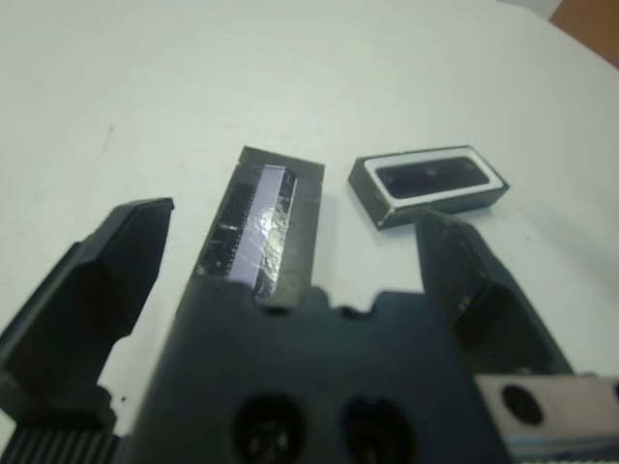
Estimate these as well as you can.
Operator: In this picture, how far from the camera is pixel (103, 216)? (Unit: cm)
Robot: Close to 16.0 cm.
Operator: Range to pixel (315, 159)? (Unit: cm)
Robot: About 21.7 cm.
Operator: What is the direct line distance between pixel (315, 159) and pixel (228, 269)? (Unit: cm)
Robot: Approximately 12.6 cm.
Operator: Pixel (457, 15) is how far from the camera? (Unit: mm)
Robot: Maybe 511 mm.
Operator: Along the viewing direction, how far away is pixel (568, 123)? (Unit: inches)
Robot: I'd say 13.0 in.
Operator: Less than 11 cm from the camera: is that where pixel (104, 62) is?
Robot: No.
